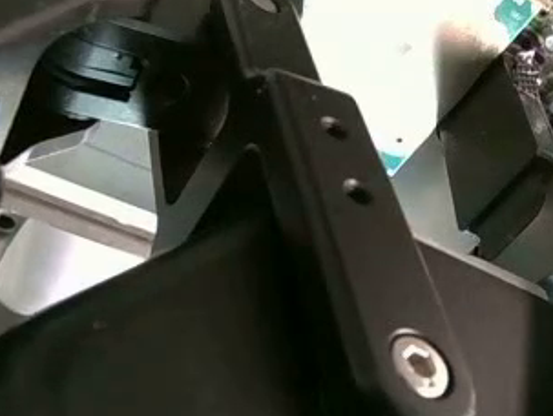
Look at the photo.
[request] So which is further, the surface at (196,141) or the surface at (274,358)?
[reply] the surface at (196,141)
[request] What's the distance between the surface at (152,398) and the surface at (130,409)?
[reply] 0.1 inches
[request] Are the camera and the surface at (285,117) separated by more than 1.5 inches? Reply YES or NO.
[reply] YES
[request] how far away is the surface at (159,83) from the camera in this shot
[reply] 4.6 inches
[request] The surface at (152,398): less than 5.4 inches from camera? Reply YES or NO.
[reply] YES
[request] Could you work out the distance between the surface at (159,83) and the surface at (274,358)?
[reply] 2.4 inches
[request] In the actual world, the surface at (196,141) is how far from the surface at (285,117)?
[reply] 1.4 inches
